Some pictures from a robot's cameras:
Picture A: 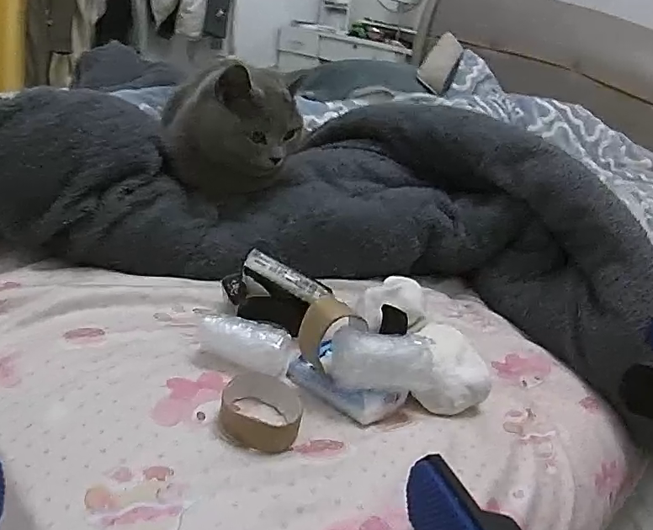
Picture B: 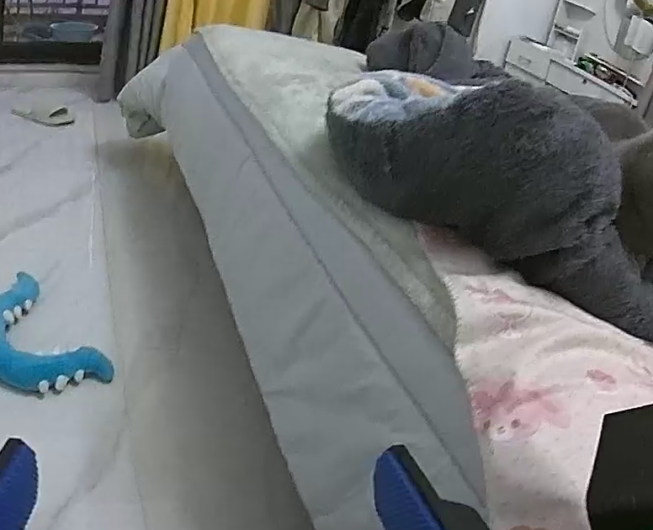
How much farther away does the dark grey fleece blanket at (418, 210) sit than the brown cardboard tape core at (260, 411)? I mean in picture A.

256mm.

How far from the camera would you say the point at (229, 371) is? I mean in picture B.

837mm.

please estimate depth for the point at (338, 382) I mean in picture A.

319mm.

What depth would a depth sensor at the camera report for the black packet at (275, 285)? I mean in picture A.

401mm.

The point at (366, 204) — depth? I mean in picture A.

523mm.

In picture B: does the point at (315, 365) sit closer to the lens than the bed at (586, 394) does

Nope.

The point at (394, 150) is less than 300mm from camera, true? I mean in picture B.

Nope.

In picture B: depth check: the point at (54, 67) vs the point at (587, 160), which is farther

The point at (54, 67).

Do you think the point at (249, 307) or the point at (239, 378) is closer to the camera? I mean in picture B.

The point at (249, 307).

